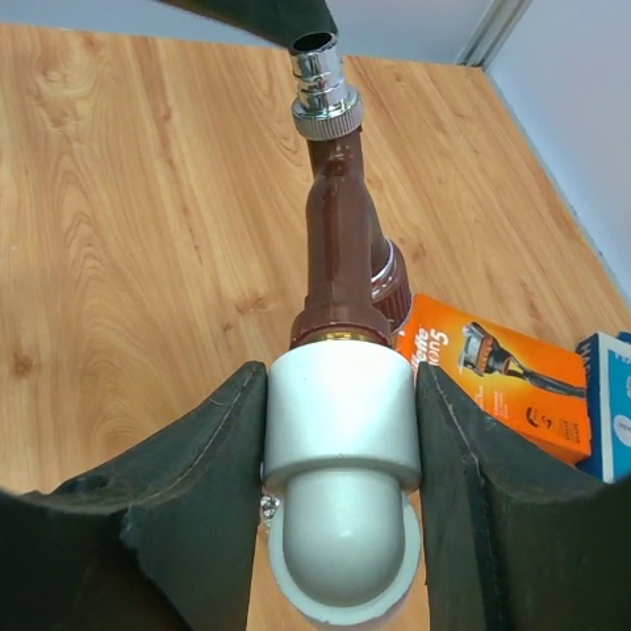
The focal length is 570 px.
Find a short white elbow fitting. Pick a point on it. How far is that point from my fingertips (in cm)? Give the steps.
Where the fingertips would meet: pixel (317, 380), depth ≈ 14.9 cm
Short white elbow fitting: pixel (339, 433), depth ≈ 11.7 cm
Forward = object depth − fingertip depth = 11.7 − 14.9 = -3.2 cm
Right of the fingertips ≈ 0.6 cm
Down from the fingertips ≈ 0.7 cm
Distance = √(forward² + right² + down²) = √((-3.2)² + 0.6² + 0.7²) = 3.3 cm
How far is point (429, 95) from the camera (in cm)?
69.8
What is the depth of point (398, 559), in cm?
11.6
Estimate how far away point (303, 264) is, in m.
0.492
